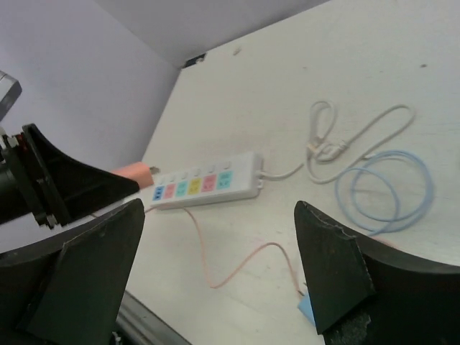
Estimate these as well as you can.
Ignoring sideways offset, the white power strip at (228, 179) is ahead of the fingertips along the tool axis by 23.8 cm.
